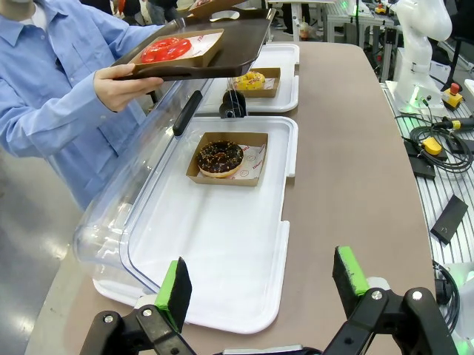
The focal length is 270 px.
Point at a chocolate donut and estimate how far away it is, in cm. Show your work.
Location: (219, 158)
Edges: (197, 159), (242, 159)
Span in the image = 242 - 197 = 45 px
Actual span ≈ 9.0 cm
Depth = focal length × actual span / span in the image = 270 × 9.0 / 45 = 54.0 cm
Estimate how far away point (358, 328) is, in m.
0.071
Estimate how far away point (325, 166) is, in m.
0.512
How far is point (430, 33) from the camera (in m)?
0.592
